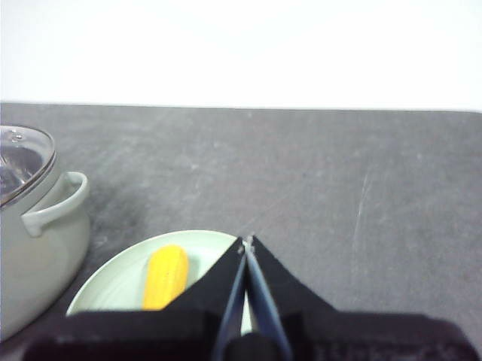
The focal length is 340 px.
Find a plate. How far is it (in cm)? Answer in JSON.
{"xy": [114, 282], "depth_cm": 36.6}
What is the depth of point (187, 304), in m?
0.081
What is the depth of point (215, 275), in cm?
9.6
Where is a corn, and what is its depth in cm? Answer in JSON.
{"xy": [166, 276], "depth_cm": 33.1}
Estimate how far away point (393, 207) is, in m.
0.463
